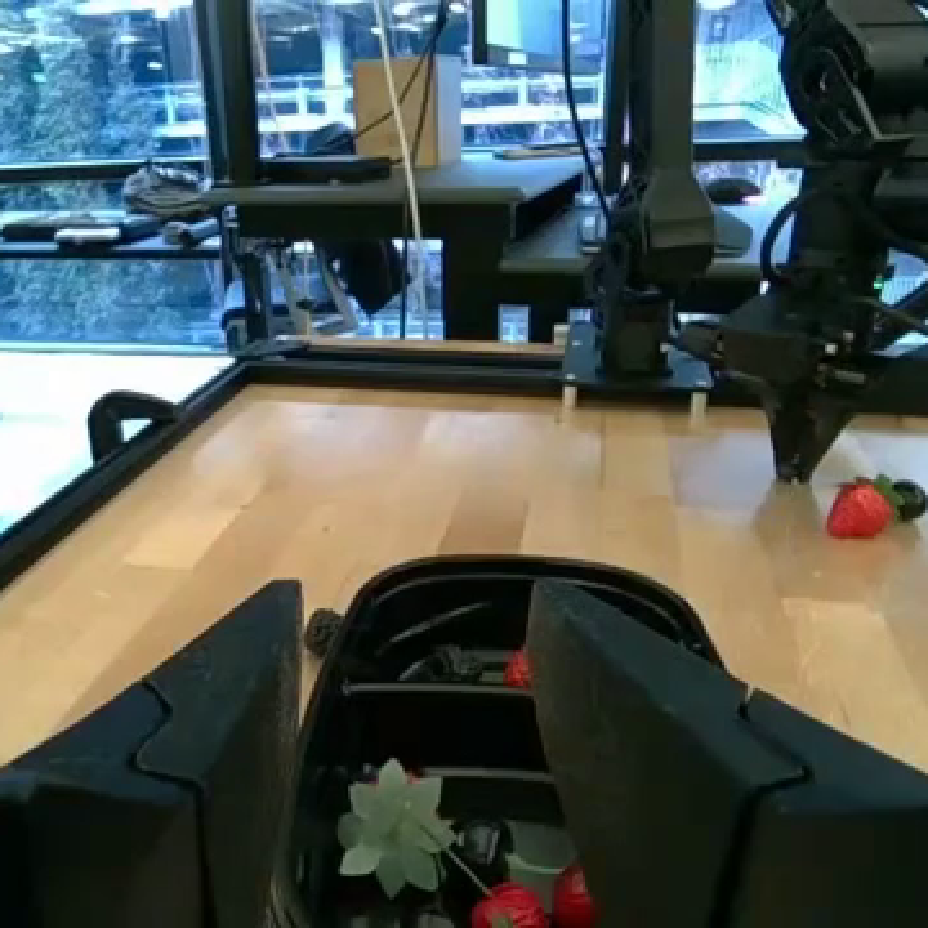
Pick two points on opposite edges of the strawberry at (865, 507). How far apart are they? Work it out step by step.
Physical size: about 3.6 cm
Edges: (833, 507), (898, 507)
Size in the image = 898 - 833 = 65 px
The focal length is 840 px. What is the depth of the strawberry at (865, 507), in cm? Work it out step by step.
Depth = focal length * physical size / size in the image = 840 * 3.6 / 65 = 46.5 cm
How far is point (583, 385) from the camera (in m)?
0.712
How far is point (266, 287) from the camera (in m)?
2.299
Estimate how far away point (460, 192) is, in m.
1.000
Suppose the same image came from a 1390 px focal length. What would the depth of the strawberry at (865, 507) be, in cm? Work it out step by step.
Depth = focal length * physical size / size in the image = 1390 * 3.6 / 65 = 77.0 cm
